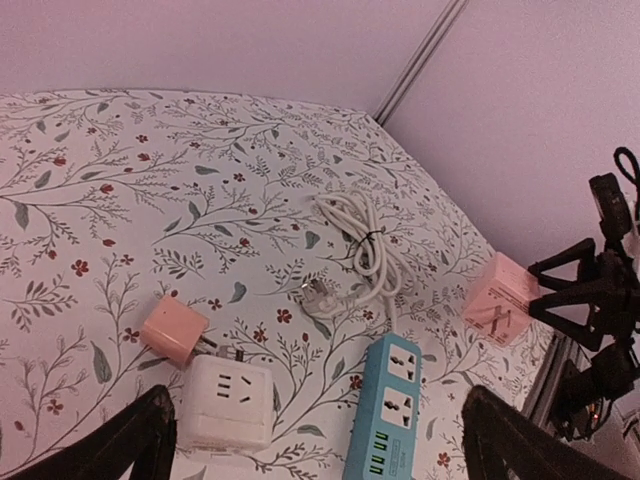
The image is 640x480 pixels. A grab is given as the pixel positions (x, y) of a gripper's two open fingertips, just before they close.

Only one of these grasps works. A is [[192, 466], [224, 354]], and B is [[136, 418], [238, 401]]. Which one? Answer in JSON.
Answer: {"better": "A", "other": "finger_hits_object"}

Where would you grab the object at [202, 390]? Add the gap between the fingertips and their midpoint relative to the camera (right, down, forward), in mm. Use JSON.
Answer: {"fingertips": [[165, 397], [274, 420]], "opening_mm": 80, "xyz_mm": [-67, 122, 211]}

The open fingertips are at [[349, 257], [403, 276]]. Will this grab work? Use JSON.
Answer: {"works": true}

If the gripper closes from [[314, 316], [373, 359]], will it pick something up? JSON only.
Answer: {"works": false, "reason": "finger_hits_object"}

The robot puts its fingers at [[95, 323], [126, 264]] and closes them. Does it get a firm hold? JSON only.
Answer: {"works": false, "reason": "misses"}

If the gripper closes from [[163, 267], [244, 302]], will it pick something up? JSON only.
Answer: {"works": false, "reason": "misses"}

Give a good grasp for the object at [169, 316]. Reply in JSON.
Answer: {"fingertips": [[140, 315], [207, 354]]}

